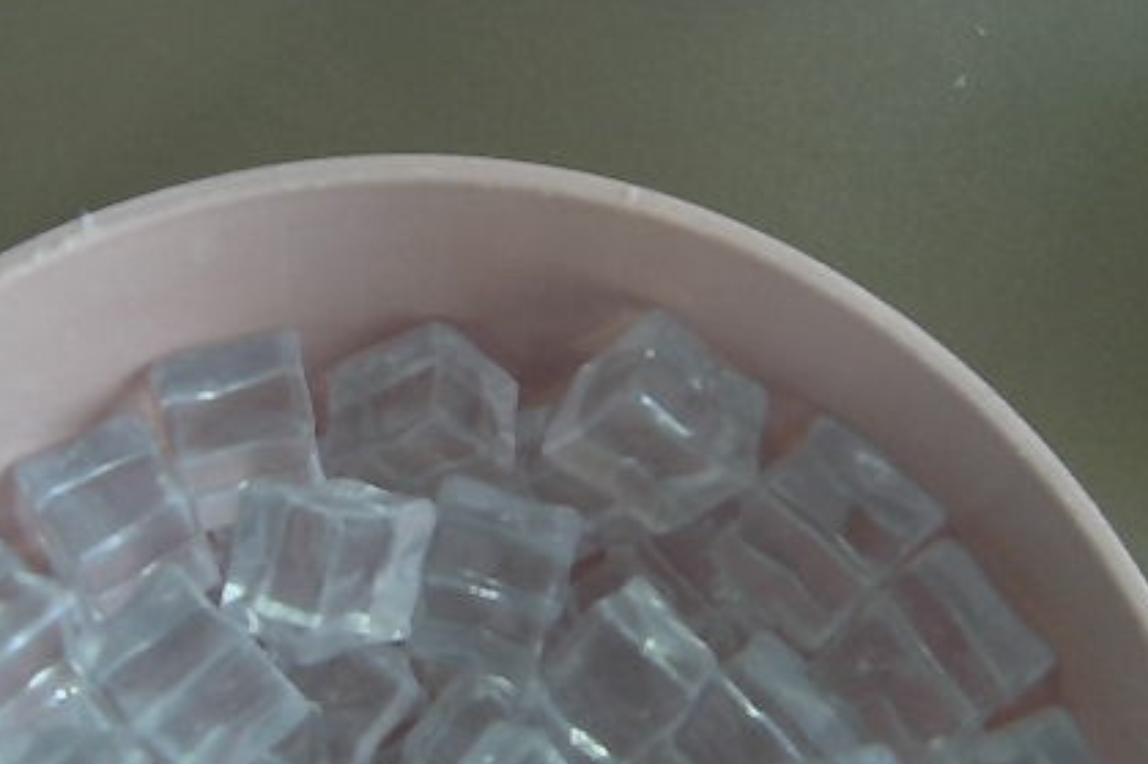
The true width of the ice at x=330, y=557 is 1.1 inches.
